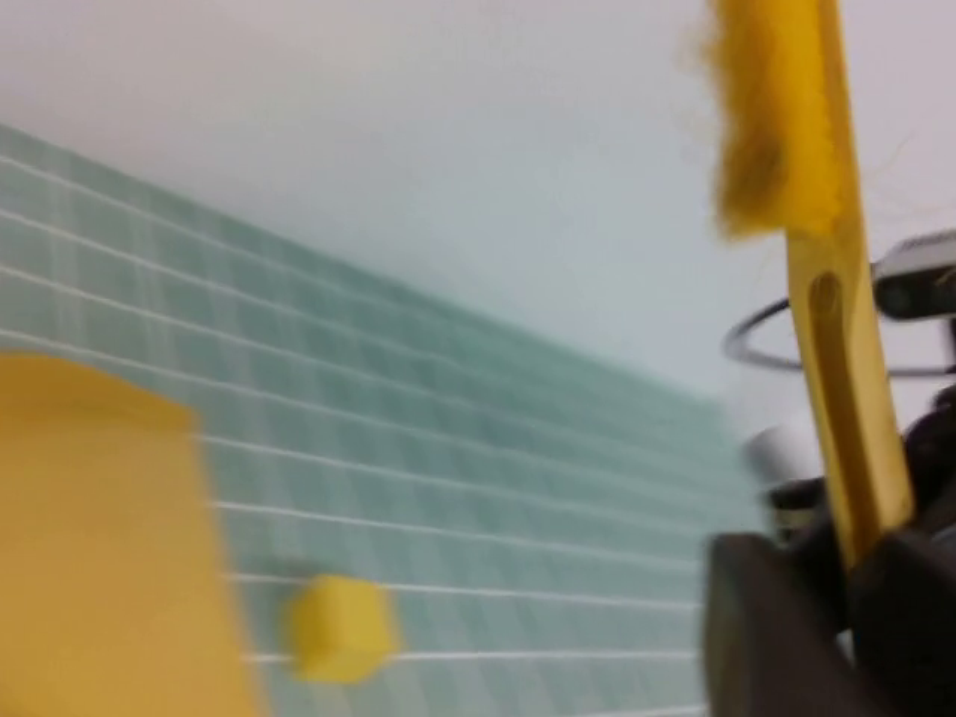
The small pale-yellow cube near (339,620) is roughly 52 mm across.
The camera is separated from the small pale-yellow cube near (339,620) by 426 mm.
